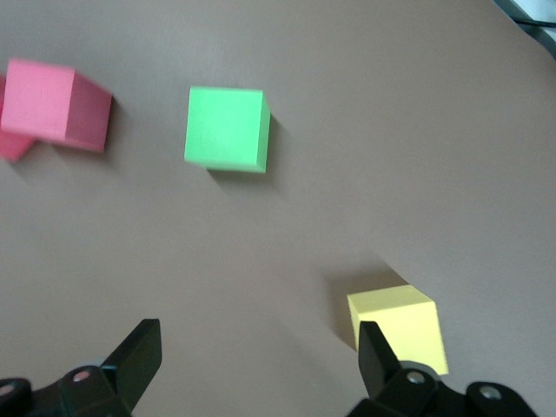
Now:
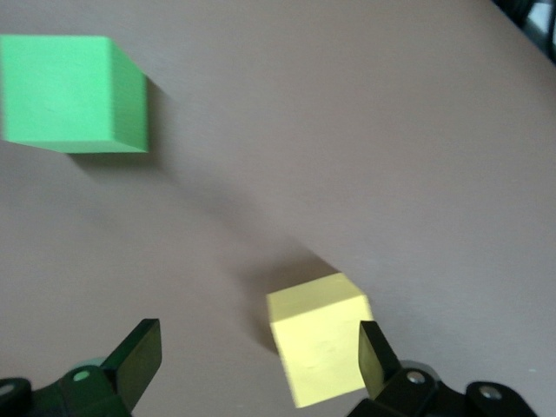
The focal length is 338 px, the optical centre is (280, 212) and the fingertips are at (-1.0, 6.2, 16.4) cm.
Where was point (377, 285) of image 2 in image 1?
[441, 299]
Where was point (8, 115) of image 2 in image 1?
[187, 143]
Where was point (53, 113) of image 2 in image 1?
[218, 143]
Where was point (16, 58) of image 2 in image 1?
[200, 104]
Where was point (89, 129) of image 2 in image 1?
[241, 156]
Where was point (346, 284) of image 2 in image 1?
[416, 293]
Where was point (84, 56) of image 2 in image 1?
[246, 105]
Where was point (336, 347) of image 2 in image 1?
[407, 340]
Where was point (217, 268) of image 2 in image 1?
[310, 269]
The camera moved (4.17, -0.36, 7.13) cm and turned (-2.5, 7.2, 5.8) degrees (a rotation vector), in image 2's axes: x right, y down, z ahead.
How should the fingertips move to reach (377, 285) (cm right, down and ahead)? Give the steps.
In image 1: (441, 299)
Lens distortion: small, but there's too little parallax to triangulate reliably
Estimated depth ≈ 27.7 cm
Right of the camera = (x - centre x) × depth / focal length = (377 - 280) × 27.7 / 338 = 7.9 cm
Down from the camera = (y - centre y) × depth / focal length = (285 - 212) × 27.7 / 338 = 6.0 cm
Offset = (right, down, depth) - fingertips = (7.9, 6.0, 27.7) - (-1.0, 6.2, 16.4) = (8.9, -0.2, 11.3) cm
Between the fingers? no
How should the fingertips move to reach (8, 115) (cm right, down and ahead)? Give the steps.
In image 1: (187, 143)
Lens distortion: small
With the camera's turn undone = (187, 143) rotated by (2.5, -7.2, -5.8) degrees = (131, 137)
Parallax in x = 131 - 8 = 123 px
Pixels from centre = 131 - 280 = -149 px
Depth = (focal length × move right - pixels from centre × move ahead) / parallax = (338 × 4.17 - (-149) × 7.13) / 123 = (1409.46 - (-1062.37)) / 123 = 2471.83 / 123 = 20.1 cm
Right of the camera ≈ -16.4 cm
Down from the camera ≈ -5.8 cm
Offset = (right, down, depth) - fingertips = (-16.4, -5.8, 20.1) - (-1.0, 6.2, 16.4) = (-15.4, -12.0, 3.7) cm
Between the fingers? no
